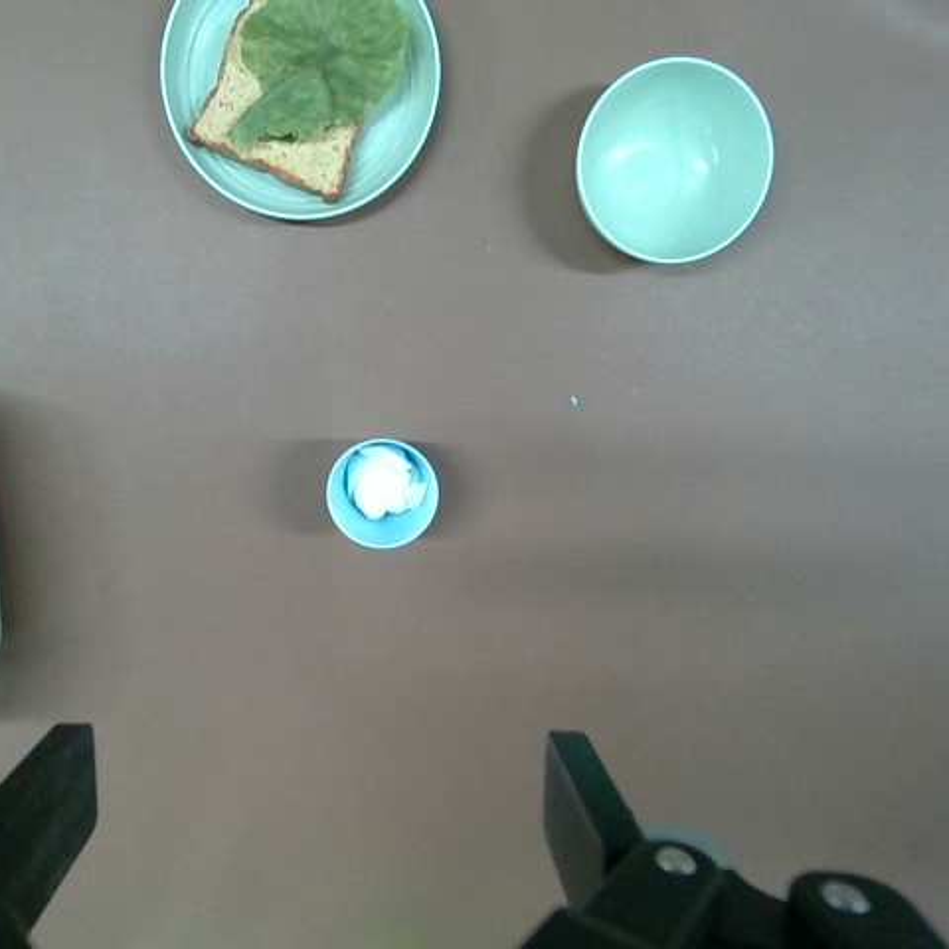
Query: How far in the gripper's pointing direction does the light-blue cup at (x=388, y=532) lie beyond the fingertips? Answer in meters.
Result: 0.413
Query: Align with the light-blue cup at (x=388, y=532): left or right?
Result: right
